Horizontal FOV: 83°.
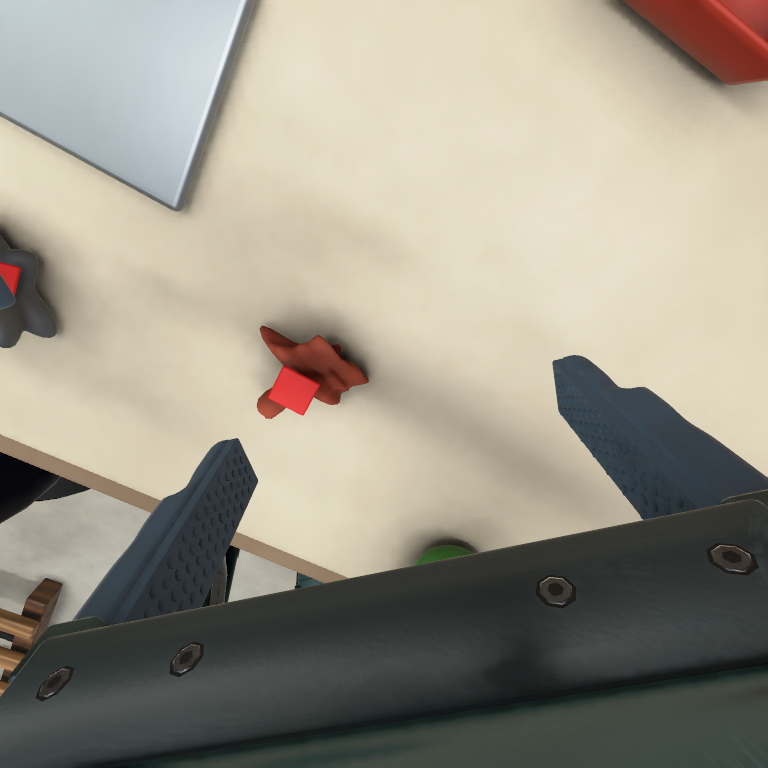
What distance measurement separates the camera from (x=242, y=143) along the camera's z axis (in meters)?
0.26

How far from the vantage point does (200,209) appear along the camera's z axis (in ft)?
0.91

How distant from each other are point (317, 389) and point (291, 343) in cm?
5.0

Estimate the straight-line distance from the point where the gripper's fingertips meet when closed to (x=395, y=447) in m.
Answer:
0.20

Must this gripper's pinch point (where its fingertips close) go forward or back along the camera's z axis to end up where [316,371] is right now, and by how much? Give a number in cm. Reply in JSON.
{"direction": "forward", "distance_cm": 13.9}

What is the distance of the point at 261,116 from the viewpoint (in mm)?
256

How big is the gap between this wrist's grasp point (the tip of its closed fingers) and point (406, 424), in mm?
188

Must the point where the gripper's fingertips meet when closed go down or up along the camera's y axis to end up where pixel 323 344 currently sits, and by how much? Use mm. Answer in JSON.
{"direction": "up", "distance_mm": 40}

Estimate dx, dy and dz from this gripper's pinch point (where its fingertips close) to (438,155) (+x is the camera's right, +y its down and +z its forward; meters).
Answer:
(0.029, -0.154, 0.112)

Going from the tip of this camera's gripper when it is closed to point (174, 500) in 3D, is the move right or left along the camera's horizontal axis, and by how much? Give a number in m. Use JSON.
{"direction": "left", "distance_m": 0.064}

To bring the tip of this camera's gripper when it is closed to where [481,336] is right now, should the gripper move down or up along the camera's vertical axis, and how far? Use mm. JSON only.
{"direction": "up", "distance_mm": 48}

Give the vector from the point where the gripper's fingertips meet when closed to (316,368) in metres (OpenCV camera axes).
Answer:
(-0.050, -0.025, 0.139)

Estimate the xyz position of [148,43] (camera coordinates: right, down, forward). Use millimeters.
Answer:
(-128, -185, 234)

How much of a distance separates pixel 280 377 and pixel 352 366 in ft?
0.17

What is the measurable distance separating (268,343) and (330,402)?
5.8 centimetres

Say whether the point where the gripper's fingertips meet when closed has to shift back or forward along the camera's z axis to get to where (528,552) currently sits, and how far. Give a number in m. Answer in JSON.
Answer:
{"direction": "back", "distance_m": 0.092}

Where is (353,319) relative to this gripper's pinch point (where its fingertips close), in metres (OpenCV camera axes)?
(-0.026, -0.060, 0.153)

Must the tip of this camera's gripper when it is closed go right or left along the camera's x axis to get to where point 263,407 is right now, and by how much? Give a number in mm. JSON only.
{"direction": "left", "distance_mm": 83}

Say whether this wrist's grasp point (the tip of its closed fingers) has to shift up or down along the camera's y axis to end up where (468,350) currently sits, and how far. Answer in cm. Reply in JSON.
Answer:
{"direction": "up", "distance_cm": 3.9}

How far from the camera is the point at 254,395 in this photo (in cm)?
33.0
